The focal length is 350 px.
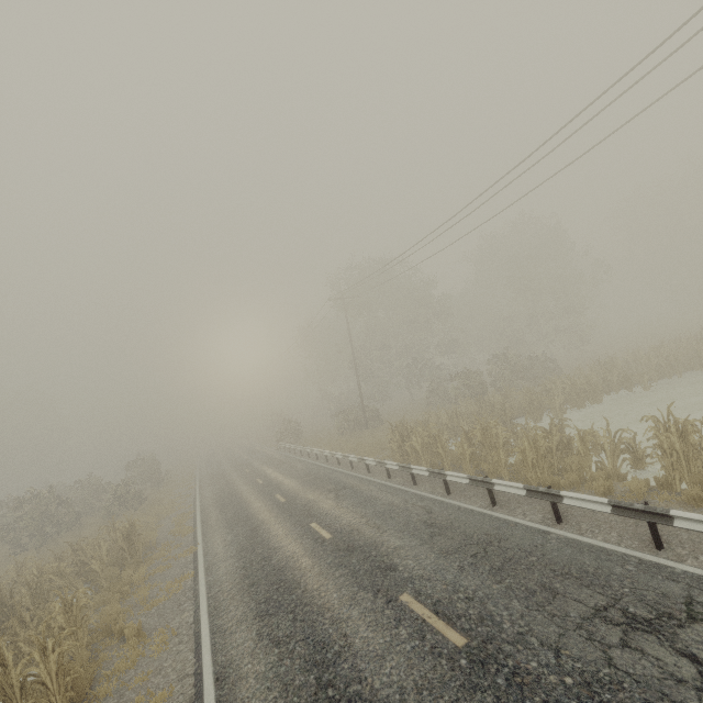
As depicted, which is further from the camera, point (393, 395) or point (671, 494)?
point (393, 395)

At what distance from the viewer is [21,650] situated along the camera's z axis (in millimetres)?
9047

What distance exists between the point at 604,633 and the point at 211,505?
62.2 ft

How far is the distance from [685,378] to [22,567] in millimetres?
32455

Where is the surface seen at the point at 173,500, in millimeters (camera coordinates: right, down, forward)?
(-12703, 10593, 25016)

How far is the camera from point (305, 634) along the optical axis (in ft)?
22.0

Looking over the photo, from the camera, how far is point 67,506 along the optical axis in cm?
2278

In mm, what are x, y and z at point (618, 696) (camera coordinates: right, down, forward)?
(3071, 3966, 4035)

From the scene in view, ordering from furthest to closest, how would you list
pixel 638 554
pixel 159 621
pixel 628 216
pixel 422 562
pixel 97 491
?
pixel 628 216 → pixel 97 491 → pixel 159 621 → pixel 422 562 → pixel 638 554

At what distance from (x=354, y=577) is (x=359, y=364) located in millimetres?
28634

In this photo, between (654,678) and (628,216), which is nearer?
(654,678)

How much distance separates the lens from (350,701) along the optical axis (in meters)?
5.01

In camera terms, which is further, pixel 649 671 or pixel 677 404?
pixel 677 404

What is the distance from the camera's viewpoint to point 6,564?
2044 cm

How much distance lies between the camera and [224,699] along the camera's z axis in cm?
582

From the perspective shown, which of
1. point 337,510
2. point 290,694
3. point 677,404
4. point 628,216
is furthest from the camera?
point 628,216

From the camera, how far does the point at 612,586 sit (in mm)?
5730

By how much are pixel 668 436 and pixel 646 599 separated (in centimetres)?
486

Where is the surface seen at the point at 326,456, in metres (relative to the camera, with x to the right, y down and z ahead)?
(-1.60, 6.78, 22.72)

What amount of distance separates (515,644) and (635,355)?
22071mm

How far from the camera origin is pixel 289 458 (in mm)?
27469
